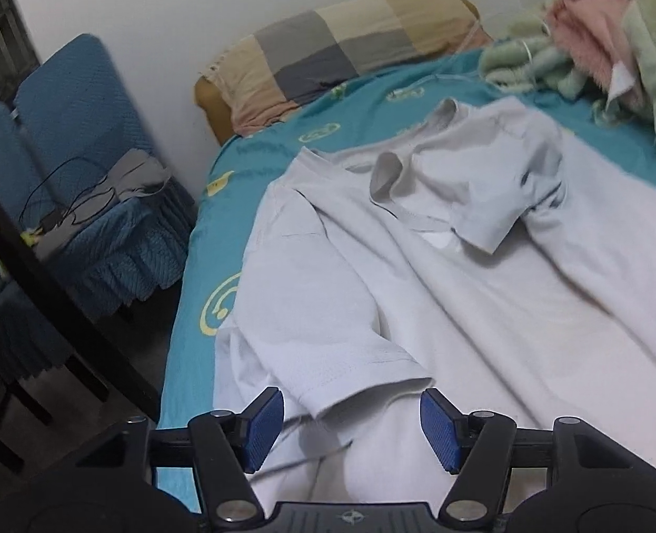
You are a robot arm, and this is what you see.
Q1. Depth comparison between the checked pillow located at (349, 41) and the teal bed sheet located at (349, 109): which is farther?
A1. the checked pillow

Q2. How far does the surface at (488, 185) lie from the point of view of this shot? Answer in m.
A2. 0.252 metres

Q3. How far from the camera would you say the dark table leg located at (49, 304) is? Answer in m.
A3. 0.590 metres

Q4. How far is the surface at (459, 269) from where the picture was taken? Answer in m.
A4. 0.231 metres

